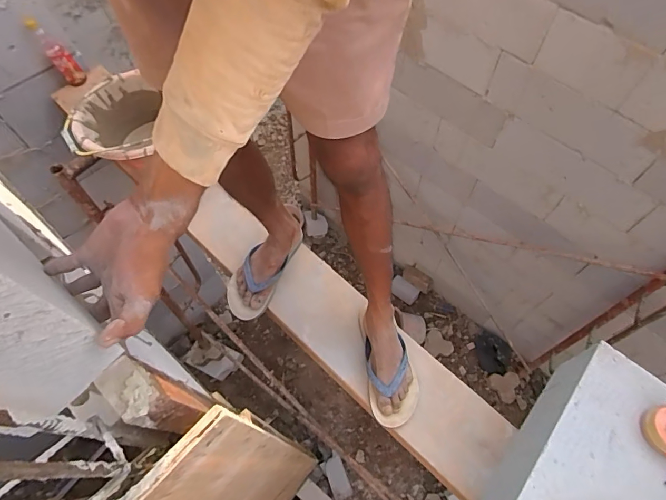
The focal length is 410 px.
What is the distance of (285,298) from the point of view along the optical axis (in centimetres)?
98.4

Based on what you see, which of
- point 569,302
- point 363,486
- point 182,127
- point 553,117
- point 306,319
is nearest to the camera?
point 182,127

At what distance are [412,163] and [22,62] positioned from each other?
150.9 centimetres

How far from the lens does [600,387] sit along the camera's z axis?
68.2 cm

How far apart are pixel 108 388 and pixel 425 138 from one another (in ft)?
5.70

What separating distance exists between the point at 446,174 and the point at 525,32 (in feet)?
2.47

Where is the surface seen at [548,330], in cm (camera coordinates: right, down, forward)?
(111.1, 41.7, 202.5)

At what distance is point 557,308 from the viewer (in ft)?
6.47

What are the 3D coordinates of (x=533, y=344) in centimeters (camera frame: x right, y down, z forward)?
(107.0, 50.5, 210.0)

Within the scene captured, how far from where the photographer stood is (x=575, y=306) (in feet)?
6.11

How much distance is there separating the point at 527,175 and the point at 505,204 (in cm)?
19.1

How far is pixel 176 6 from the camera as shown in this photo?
0.47 m

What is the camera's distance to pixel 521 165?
1570mm

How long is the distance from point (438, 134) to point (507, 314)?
1.06 meters

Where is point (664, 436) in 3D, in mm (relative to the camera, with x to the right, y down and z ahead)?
(525, 296, 607)

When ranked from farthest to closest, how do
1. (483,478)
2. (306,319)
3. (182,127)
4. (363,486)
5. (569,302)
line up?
(363,486)
(569,302)
(306,319)
(483,478)
(182,127)

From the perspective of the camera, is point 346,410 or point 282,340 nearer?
point 346,410

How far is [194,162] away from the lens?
35.3 cm

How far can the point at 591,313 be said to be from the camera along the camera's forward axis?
1.76 metres

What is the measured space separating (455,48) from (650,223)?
2.976ft

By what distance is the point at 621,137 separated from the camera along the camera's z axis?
121.7cm

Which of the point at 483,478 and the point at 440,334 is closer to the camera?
the point at 483,478

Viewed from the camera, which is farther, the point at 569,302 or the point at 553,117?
the point at 569,302
